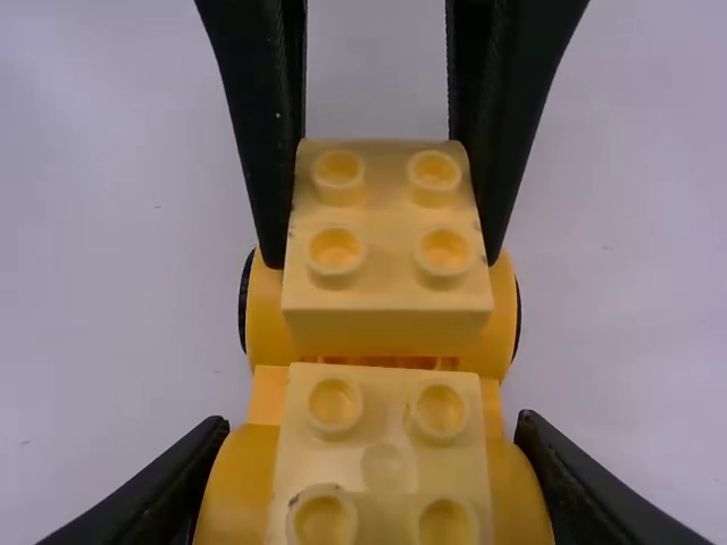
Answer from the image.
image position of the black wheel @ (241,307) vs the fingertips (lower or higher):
Higher
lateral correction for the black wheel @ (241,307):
Left
